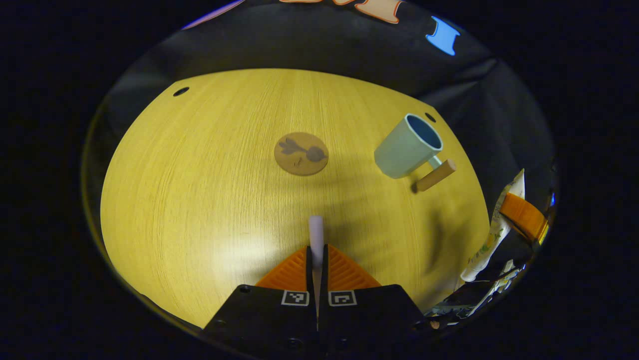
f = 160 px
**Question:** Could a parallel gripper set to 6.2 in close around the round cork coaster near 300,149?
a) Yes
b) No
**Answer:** a

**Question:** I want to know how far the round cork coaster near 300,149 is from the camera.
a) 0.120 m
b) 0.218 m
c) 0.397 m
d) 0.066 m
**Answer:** b

